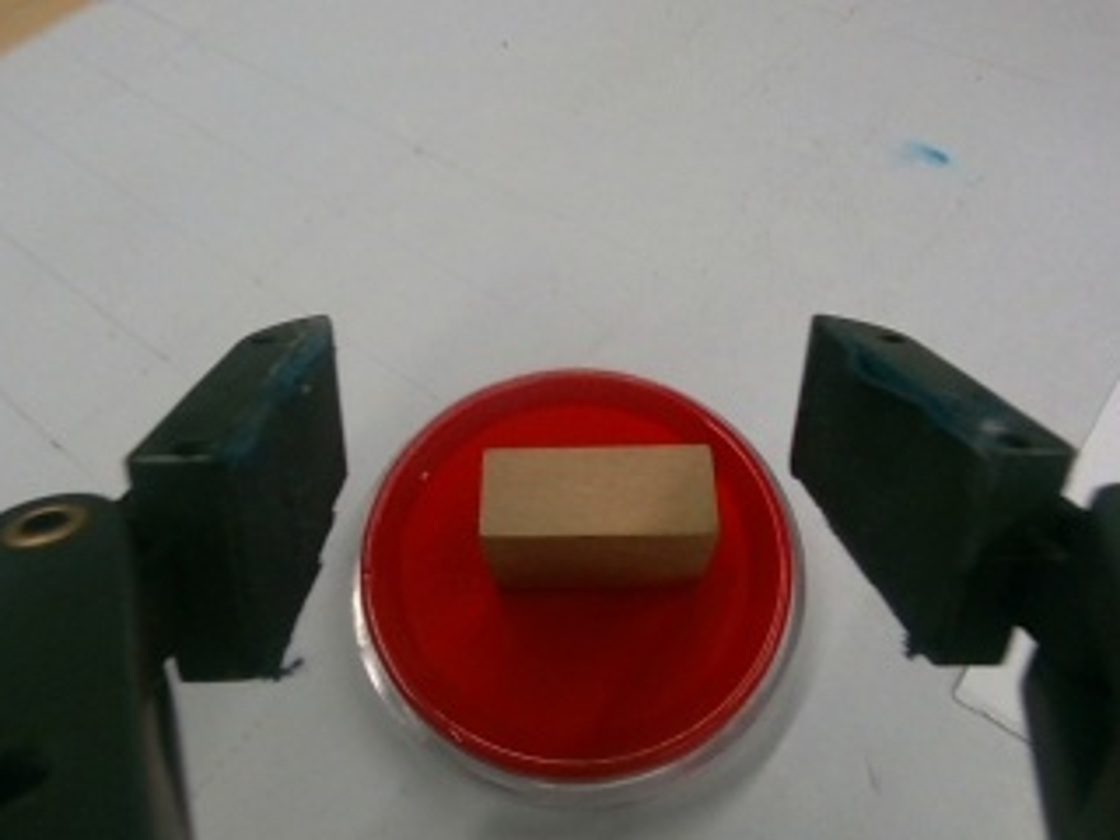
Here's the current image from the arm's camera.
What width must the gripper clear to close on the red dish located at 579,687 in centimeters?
My estimate is 7.5 cm.
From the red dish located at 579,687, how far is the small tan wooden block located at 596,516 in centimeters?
The distance is about 3.1 cm.
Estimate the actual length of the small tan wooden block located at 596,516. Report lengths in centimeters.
Best guess, 3.5 cm.
